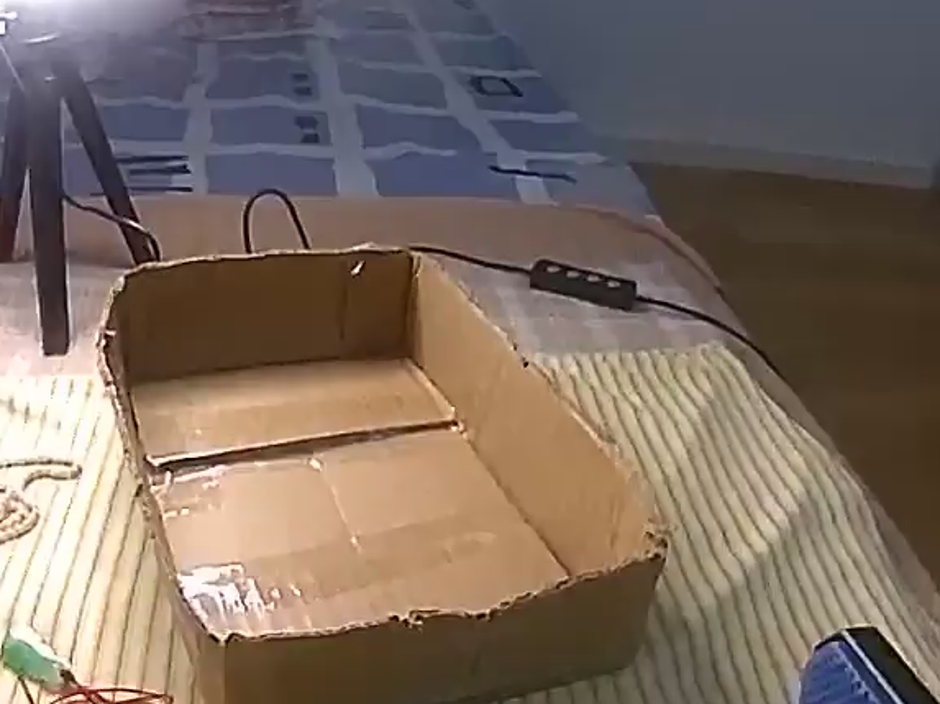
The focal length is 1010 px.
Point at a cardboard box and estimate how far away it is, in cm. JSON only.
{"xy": [387, 521], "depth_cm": 43.3}
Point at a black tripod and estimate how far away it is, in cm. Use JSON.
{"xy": [51, 91], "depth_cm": 54.8}
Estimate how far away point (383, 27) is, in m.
1.447
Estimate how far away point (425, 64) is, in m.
1.260
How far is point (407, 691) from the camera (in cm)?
32.4
